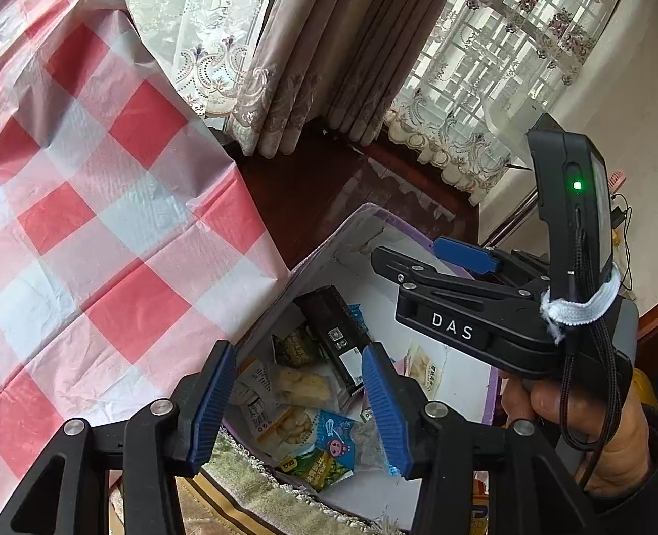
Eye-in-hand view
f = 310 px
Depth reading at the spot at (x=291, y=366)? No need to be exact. approximately 32 centimetres
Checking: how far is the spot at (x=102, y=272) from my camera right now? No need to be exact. approximately 17 centimetres
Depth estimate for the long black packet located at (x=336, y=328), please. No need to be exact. approximately 36 centimetres
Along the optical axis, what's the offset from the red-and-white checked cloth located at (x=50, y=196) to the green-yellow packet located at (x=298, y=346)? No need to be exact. approximately 16 centimetres
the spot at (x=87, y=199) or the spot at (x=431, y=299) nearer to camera the spot at (x=431, y=299)
